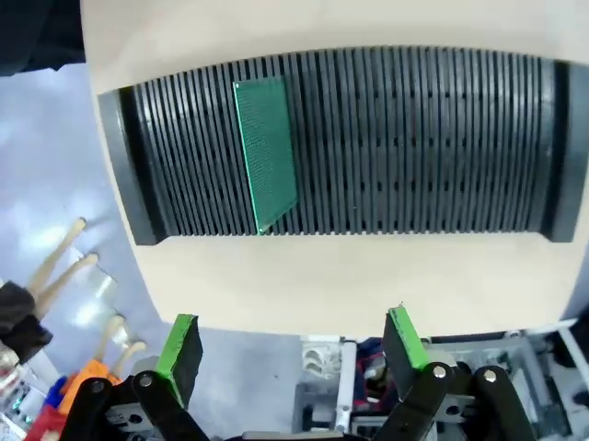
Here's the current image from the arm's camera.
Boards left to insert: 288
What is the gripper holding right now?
Nothing
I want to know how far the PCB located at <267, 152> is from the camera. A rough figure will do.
265 millimeters
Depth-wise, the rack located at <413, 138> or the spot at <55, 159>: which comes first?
the rack located at <413, 138>
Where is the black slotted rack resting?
The black slotted rack is on the pale tabletop.
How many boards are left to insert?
288 boards
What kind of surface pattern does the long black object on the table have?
Parallel ridges and slots
